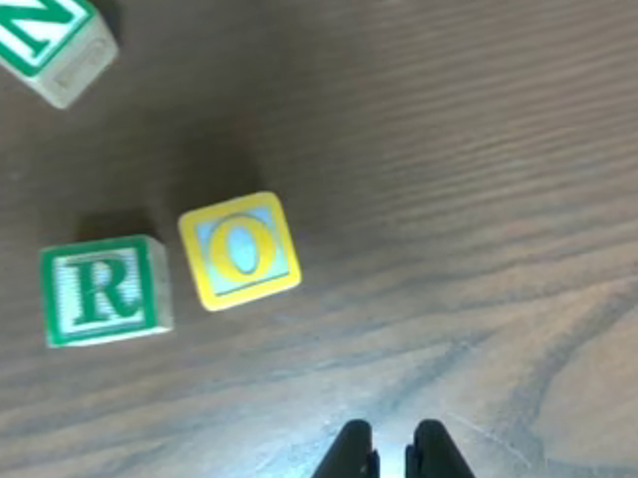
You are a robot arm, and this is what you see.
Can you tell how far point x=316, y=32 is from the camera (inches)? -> 9.2 inches.
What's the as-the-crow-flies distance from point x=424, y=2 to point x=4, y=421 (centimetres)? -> 20.3 centimetres.
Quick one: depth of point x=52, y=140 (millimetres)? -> 222 millimetres.
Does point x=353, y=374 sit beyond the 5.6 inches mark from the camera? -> Yes.
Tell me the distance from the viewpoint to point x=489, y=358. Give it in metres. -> 0.225 metres.
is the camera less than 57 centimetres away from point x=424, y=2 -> Yes.
